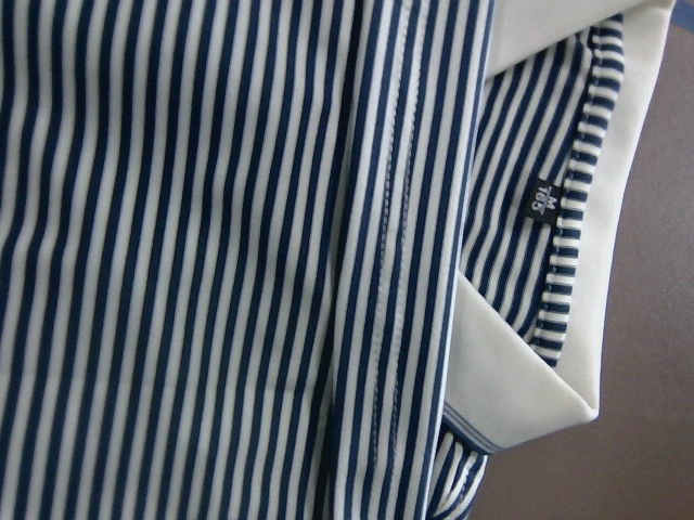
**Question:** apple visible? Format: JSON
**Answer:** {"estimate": false}

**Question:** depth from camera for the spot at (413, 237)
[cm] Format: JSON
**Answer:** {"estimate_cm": 15.4}

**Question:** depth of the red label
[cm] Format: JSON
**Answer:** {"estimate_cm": null}

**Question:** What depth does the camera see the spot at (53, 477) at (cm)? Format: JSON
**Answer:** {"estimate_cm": 14.1}

